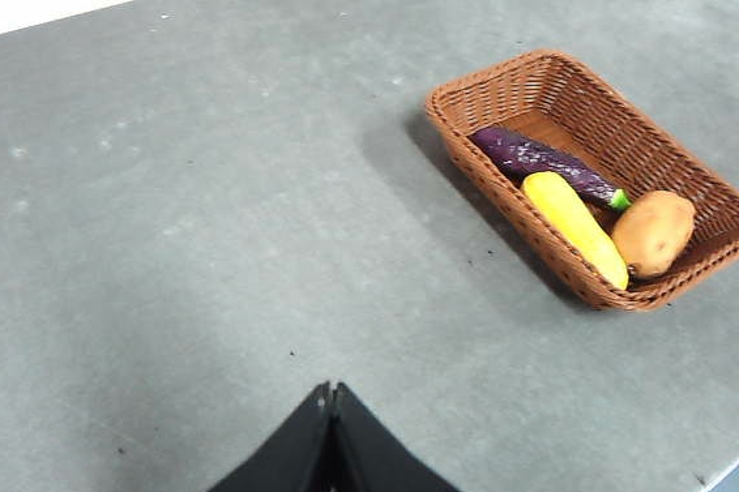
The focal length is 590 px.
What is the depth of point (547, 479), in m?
0.442
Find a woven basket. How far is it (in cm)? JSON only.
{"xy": [498, 93], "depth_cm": 62.6}
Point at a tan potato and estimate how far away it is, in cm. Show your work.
Position in the image: (654, 230)
Edge pixels: (627, 263), (682, 197)
Size in the image = √((682 - 627)² + (263 - 197)²) = 86 px
True size ≈ 7.7 cm
Distance = focal length · true size / size in the image = 590 · 7.7 / 86 = 52.8 cm
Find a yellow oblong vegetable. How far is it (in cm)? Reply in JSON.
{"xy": [572, 223], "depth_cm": 50.9}
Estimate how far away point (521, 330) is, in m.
0.512
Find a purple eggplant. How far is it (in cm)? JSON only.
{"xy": [537, 163], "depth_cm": 57.0}
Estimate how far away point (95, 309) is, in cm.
49.5
